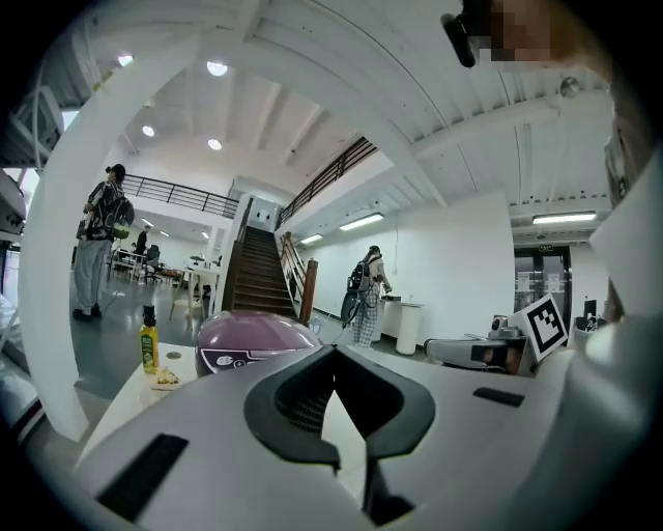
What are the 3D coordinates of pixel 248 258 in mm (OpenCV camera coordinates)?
(-2232, -264, 3915)

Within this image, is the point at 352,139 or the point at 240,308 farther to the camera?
the point at 352,139

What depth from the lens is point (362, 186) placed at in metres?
2.194

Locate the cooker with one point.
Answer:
(254, 343)

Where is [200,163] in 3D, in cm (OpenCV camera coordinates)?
(-538.1, -434.1, 459.0)

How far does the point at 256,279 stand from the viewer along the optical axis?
3.402 meters

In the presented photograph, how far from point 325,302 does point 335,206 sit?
2.702 metres

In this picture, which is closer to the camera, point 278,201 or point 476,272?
point 476,272

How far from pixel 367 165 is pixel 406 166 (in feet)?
2.239

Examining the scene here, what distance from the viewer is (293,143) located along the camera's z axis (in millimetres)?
5196

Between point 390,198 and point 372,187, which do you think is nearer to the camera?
point 372,187

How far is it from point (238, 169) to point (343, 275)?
20.986 feet

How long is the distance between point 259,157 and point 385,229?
668.7cm

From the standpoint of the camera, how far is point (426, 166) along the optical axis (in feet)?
5.511

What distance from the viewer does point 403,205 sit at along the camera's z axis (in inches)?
111.54

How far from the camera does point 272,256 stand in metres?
4.685

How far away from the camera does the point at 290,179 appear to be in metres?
6.737

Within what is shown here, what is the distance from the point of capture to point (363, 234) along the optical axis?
373.7cm
